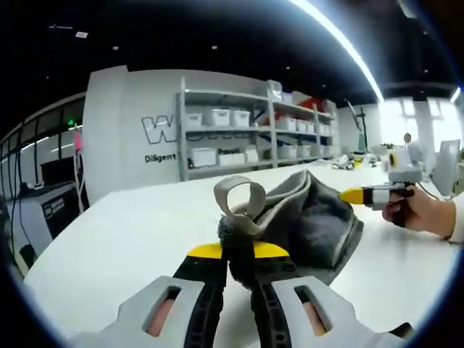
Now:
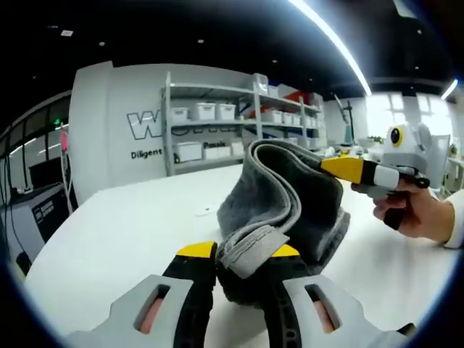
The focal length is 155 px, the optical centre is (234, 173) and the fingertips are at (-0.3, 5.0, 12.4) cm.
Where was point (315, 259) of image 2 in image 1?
[330, 266]
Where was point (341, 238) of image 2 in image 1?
[355, 245]
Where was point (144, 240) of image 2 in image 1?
[155, 242]
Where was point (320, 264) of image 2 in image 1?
[334, 270]
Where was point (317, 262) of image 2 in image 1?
[331, 268]
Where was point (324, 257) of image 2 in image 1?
[338, 263]
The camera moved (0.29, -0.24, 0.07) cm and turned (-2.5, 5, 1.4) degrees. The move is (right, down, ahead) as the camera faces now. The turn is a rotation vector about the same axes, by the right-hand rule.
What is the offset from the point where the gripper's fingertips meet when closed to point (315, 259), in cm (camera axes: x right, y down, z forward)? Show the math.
Same point in image 1: (330, 266)
Lens distortion: too large to triangulate
Estimated depth ≈ 14.4 cm
Right of the camera ≈ 9.7 cm
Down from the camera ≈ 10.3 cm
Offset = (right, down, depth) - fingertips = (9.7, 10.3, 14.4) - (-0.3, 5.0, 12.4) = (10.0, 5.3, 2.0) cm
Would closing now pinch that exact spot? no
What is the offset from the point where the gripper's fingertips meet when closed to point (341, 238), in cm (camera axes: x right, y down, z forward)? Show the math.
Same point in image 1: (355, 245)
Lens distortion: too large to triangulate
Estimated depth ≈ 17.7 cm
Right of the camera ≈ 16.1 cm
Down from the camera ≈ 9.9 cm
Offset = (right, down, depth) - fingertips = (16.1, 9.9, 17.7) - (-0.3, 5.0, 12.4) = (16.4, 4.9, 5.3) cm
Would closing now pinch that exact spot? no
